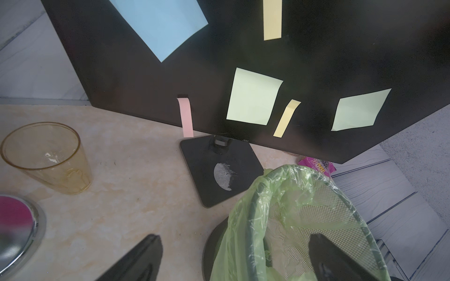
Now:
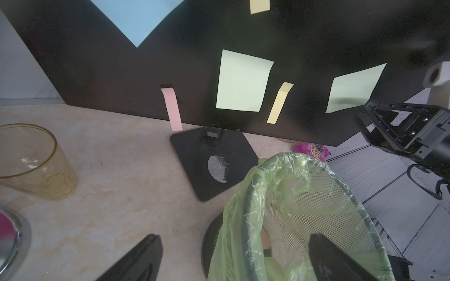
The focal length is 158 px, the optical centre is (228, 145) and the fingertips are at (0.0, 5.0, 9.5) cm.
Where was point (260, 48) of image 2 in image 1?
[271, 68]
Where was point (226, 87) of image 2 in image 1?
[237, 101]
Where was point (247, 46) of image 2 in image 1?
[259, 66]
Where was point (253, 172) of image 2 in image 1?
[258, 181]
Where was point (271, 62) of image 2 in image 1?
[280, 81]
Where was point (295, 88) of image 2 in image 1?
[302, 106]
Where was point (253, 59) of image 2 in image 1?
[263, 77]
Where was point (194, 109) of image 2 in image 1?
[205, 119]
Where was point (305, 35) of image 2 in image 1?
[313, 59]
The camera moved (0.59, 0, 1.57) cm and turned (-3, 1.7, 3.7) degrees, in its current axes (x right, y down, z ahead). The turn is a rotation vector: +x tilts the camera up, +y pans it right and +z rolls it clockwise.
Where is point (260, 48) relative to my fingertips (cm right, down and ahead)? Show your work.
Same point in image 1: (271, 68)
Lens distortion: small
Corrected for the turn = (271, 68) rotated by (3, -1.7, -3.7) degrees = (262, 56)
Disparity in y = 56 - 48 = 8 px, too small to triangulate
Depth ≈ 20.4 cm
Right of the camera ≈ 4.2 cm
Down from the camera ≈ -11.8 cm
From the fingertips = (right, down, depth) - fingertips = (4.2, -11.8, 20.4) - (0.0, 5.0, 9.5) = (4.2, -16.8, 10.9) cm
Between the fingers? no
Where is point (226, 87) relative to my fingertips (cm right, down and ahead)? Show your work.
Same point in image 1: (237, 101)
Lens distortion: small
Corrected for the turn = (237, 101) rotated by (3, -1.7, -3.7) degrees = (229, 92)
Disparity in y = 92 - 87 = 5 px, too small to triangulate
Depth ≈ 23.5 cm
Right of the camera ≈ -0.3 cm
Down from the camera ≈ -8.2 cm
From the fingertips = (right, down, depth) - fingertips = (-0.3, -8.2, 23.5) - (0.0, 5.0, 9.5) = (-0.3, -13.2, 14.0) cm
Between the fingers? no
